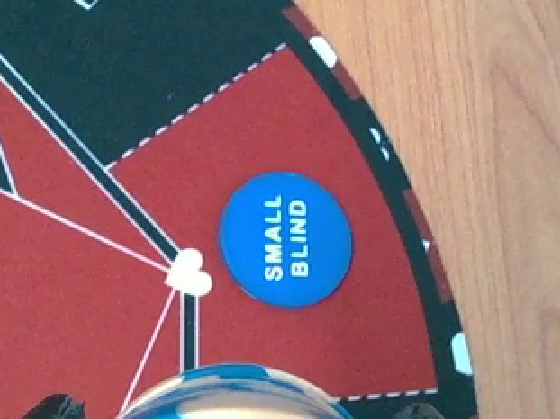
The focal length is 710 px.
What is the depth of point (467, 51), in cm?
30.4
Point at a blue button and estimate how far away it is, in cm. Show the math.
Location: (287, 236)
Edge pixels: (237, 192), (334, 289)
Apparent span = sqrt((334 - 237)**2 + (289 - 192)**2) = 137 px
Real span ~ 4.8 cm
Depth = focal length * real span / apparent span = 710 * 4.8 / 137 = 24.9 cm
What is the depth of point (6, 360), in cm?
21.6
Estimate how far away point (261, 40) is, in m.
0.274
